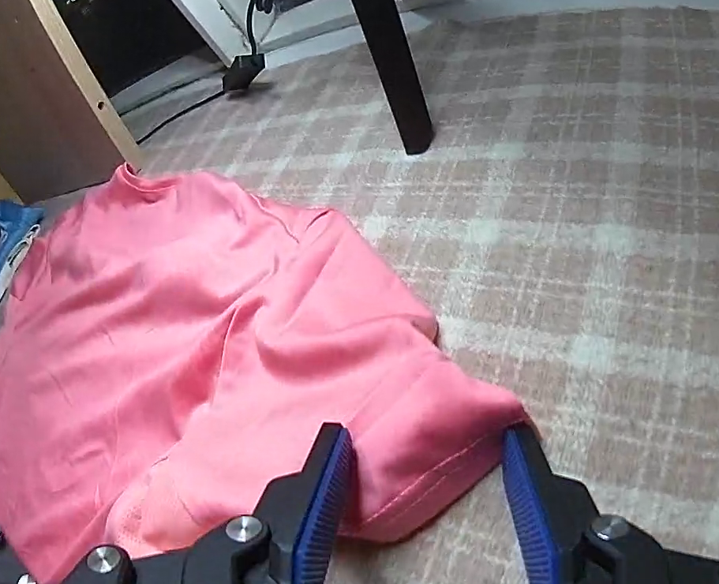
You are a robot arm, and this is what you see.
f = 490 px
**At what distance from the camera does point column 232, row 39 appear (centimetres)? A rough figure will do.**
39 centimetres or so.

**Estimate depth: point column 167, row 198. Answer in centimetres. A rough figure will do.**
Its depth is about 32 centimetres.

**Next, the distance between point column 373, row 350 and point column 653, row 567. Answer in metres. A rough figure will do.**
approx 0.10 metres

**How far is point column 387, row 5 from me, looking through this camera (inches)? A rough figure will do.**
Approximately 7 inches.

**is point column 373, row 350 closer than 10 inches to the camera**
yes

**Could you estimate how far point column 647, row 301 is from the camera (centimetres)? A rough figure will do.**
Approximately 13 centimetres.

